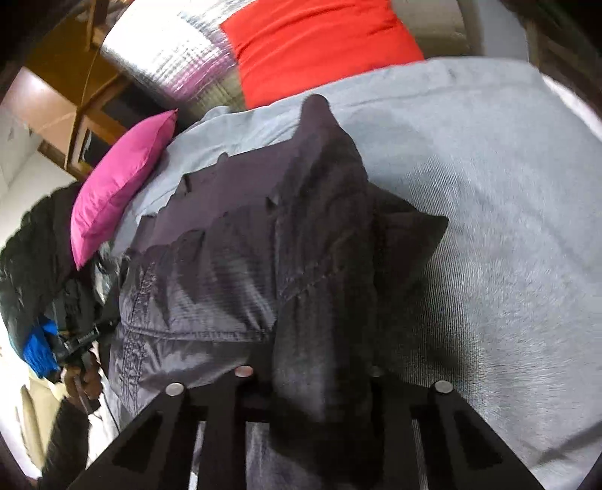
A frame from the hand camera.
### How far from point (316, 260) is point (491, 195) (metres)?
Approx. 0.129 m

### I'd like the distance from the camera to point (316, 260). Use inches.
Approx. 3.9 in

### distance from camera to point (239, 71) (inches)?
Approx. 15.0 in

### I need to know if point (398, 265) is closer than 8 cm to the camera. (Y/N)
N

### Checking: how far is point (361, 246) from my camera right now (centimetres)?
Approx. 9.7 cm

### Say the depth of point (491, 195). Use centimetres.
Approx. 11.5 cm

